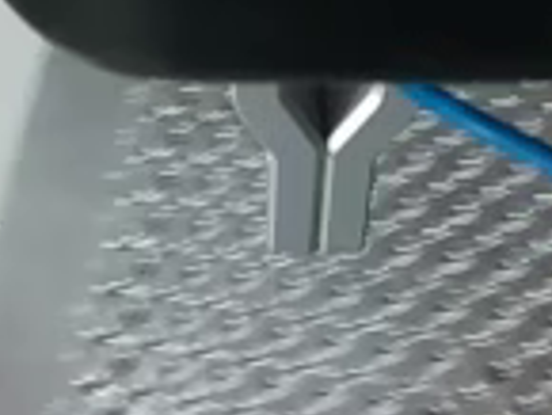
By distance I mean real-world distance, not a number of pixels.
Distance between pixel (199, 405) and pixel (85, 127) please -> 134 mm
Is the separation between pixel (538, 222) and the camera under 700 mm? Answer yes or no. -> Yes
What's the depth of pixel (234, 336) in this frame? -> 446 mm
